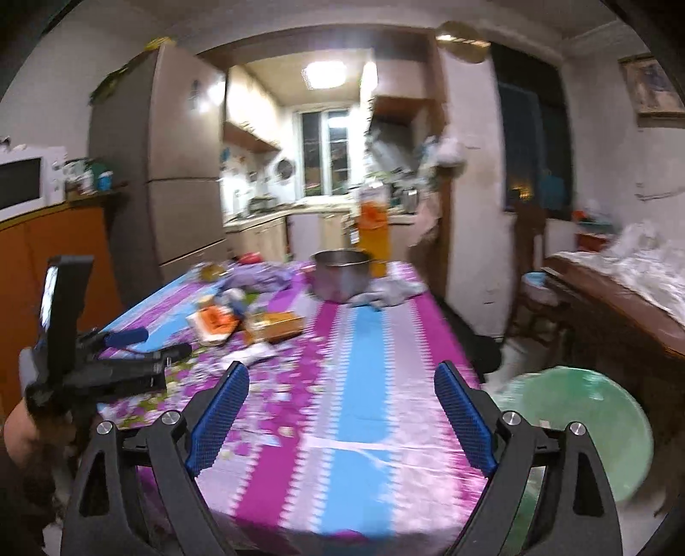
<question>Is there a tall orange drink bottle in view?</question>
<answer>yes</answer>
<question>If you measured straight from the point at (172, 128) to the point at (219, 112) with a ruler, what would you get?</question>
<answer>45.0 cm or so.</answer>
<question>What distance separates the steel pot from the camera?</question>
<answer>Close to 55.1 cm.</answer>
